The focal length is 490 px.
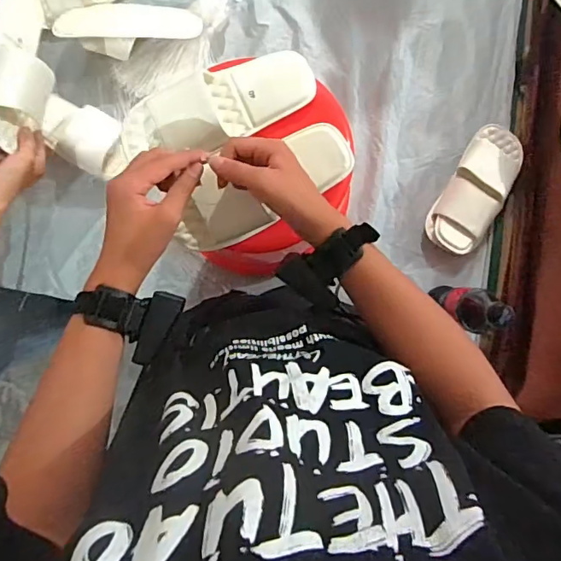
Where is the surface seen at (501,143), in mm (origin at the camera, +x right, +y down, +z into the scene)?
(384, -239, 787)

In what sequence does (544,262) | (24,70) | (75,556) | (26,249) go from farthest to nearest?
(26,249) → (544,262) → (24,70) → (75,556)

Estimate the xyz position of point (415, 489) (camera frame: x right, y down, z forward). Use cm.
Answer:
(8.6, 12.5, 32.3)

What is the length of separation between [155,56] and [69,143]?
0.213m

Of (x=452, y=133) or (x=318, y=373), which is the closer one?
(x=318, y=373)

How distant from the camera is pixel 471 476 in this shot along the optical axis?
34.3cm

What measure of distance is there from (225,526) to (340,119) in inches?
18.32

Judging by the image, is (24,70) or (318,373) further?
(24,70)

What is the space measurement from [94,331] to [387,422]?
26.4 centimetres

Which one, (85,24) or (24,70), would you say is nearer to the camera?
(24,70)

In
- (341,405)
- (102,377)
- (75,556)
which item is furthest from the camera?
(102,377)

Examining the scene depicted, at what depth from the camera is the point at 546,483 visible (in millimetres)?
358

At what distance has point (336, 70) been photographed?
2.697 feet

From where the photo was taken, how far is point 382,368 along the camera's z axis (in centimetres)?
44.3

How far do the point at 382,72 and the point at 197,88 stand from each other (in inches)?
16.86

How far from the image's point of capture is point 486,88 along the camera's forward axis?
2.743ft

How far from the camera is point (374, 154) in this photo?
2.714 ft

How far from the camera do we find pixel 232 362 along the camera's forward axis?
0.437 metres

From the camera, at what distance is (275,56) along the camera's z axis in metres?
0.562

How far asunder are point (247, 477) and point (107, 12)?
79.1cm

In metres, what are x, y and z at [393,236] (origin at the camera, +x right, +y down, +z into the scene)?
(0.199, -0.082, 0.830)

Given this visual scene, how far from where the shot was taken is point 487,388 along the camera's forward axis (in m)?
0.448

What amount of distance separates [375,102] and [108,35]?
472mm
